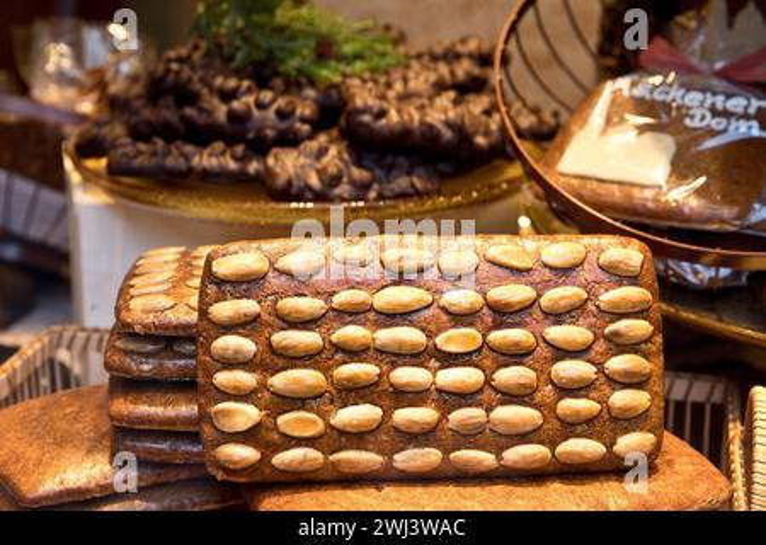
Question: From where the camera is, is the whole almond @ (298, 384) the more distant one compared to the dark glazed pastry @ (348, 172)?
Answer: no

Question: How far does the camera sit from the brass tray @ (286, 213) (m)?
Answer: approximately 0.809 m

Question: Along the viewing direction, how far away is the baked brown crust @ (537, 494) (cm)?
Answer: approximately 59.3 cm

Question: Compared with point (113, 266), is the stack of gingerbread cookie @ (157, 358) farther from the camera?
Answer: no

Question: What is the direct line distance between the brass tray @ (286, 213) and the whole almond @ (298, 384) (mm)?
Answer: approximately 232 mm

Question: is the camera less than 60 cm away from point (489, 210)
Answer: no

